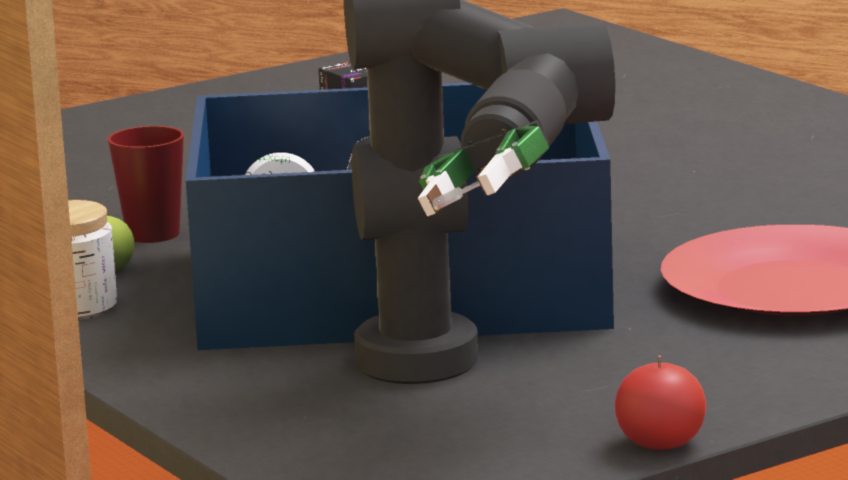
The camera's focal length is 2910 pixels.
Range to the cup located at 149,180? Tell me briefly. 3.08 meters, roughly.
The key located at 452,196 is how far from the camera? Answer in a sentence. The camera is 2.37 meters from the key located at 452,196.
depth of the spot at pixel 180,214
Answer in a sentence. It's roughly 3.20 meters from the lens.
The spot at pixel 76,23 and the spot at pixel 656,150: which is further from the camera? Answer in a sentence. The spot at pixel 76,23 is deeper.
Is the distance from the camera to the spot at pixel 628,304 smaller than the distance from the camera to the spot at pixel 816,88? yep
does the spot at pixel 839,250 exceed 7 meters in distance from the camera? nope
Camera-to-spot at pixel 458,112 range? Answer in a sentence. It's roughly 3.03 meters from the lens.
